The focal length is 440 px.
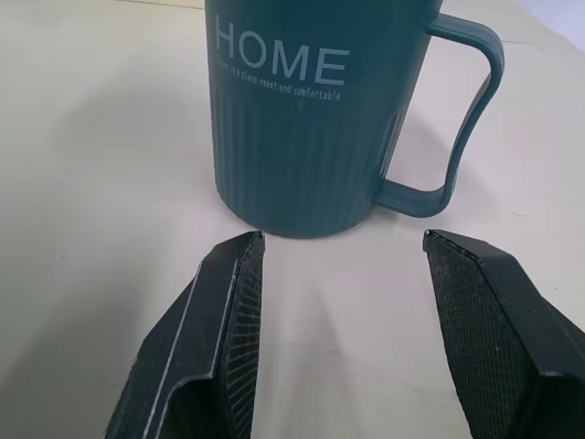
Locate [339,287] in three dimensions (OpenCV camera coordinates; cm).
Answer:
(1.6, 2.3, 15.0)

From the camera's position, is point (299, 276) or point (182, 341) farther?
point (299, 276)

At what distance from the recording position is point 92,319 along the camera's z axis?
0.133m

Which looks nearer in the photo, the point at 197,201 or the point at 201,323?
the point at 201,323

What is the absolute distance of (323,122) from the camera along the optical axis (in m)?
0.134

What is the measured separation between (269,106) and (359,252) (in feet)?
0.212

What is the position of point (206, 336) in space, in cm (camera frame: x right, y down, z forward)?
(-1.2, 1.7, 6.2)

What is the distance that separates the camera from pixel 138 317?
0.442 feet

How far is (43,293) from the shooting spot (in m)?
0.137

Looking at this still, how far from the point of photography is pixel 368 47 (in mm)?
120

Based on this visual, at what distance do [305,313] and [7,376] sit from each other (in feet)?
0.279

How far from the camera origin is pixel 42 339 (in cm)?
12.6

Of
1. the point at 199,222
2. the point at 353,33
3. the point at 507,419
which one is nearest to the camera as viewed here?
the point at 507,419

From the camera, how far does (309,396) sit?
0.395 ft

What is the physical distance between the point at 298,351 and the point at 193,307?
2.76 inches

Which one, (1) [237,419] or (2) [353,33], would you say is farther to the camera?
(2) [353,33]

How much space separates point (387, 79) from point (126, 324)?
108 mm

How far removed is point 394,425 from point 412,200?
0.087 meters

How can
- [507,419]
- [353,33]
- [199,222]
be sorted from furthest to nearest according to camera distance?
[199,222], [353,33], [507,419]

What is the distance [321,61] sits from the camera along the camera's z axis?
4.75 inches

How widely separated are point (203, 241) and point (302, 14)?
8.5 centimetres

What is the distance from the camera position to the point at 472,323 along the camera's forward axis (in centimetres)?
7.3

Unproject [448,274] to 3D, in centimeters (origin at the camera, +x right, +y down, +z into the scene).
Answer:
(3.1, 1.1, 8.6)
